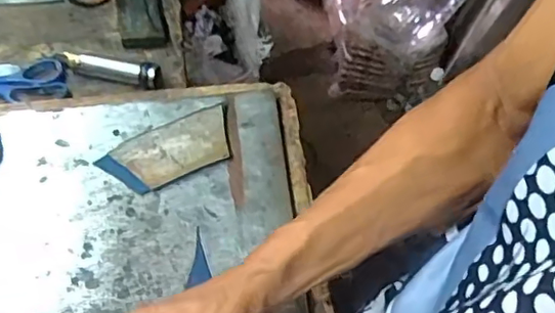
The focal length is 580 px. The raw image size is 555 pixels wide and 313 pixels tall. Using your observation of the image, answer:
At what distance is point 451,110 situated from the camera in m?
0.406

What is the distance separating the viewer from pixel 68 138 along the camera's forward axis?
22.53 inches

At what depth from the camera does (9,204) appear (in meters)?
0.525

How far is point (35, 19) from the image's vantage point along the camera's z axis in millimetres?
727

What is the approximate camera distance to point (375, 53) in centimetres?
178.5

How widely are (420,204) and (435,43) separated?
146.3 centimetres

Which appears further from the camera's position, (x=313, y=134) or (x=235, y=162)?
(x=313, y=134)

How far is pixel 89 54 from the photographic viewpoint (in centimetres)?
66.0

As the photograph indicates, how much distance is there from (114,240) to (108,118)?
14.5 cm

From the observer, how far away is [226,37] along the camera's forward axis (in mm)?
1174

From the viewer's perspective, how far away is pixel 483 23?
177.6 cm

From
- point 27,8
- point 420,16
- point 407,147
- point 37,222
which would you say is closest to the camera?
point 407,147

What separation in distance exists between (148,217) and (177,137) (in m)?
0.087

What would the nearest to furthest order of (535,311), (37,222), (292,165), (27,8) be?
(535,311) < (37,222) < (292,165) < (27,8)

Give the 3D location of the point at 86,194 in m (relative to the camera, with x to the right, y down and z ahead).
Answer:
(-0.177, 0.036, 0.535)

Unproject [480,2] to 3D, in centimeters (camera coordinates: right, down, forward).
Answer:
(58.7, -44.4, 174.2)

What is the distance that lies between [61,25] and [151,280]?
39.1 cm

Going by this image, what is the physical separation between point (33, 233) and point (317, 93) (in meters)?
1.531

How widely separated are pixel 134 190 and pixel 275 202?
0.131 metres

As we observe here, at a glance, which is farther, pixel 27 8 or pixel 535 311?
pixel 27 8

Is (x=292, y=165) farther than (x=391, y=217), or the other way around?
(x=292, y=165)

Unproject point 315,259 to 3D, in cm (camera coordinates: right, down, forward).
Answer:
(2.6, 7.1, 40.0)

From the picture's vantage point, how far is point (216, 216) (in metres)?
0.524
